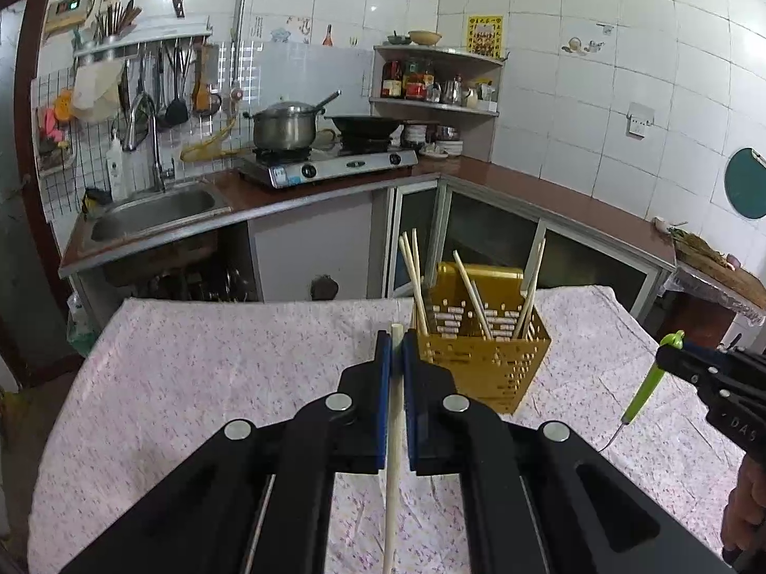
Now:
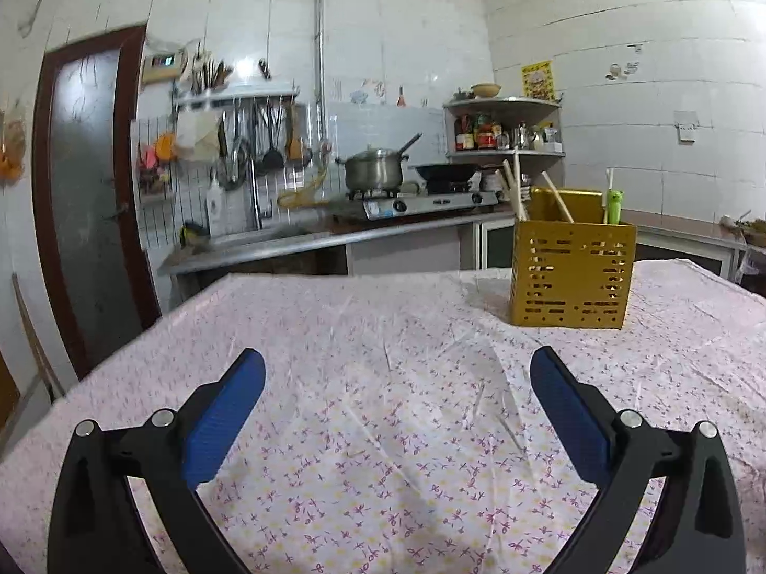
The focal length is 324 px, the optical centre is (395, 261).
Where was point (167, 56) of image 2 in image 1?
[73, 0]
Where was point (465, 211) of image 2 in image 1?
[380, 174]
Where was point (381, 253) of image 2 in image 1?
[285, 224]
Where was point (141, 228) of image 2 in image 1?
[44, 200]
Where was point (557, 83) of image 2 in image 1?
[505, 41]
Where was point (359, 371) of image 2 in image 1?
hidden
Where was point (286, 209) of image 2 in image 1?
[191, 164]
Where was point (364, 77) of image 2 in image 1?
[289, 13]
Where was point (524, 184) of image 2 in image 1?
[450, 140]
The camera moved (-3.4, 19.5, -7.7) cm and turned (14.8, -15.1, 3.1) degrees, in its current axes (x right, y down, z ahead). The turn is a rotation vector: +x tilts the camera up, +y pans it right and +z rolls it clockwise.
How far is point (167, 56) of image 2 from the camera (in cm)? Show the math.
Same point in image 1: (73, 0)
Lens distortion: too large to triangulate
Depth ≈ 96.1 cm
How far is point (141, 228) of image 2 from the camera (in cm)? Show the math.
Same point in image 1: (44, 200)
Lens distortion: too large to triangulate
Depth ≈ 111.3 cm
